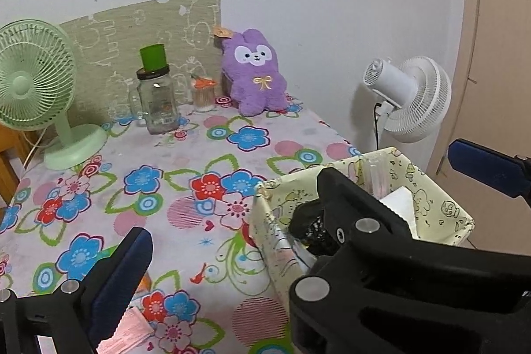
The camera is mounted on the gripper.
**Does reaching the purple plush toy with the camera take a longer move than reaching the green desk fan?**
Yes.

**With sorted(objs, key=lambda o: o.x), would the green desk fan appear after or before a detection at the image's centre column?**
Before.

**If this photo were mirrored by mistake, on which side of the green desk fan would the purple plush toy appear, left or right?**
Left.

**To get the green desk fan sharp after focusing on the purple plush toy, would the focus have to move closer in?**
Yes.

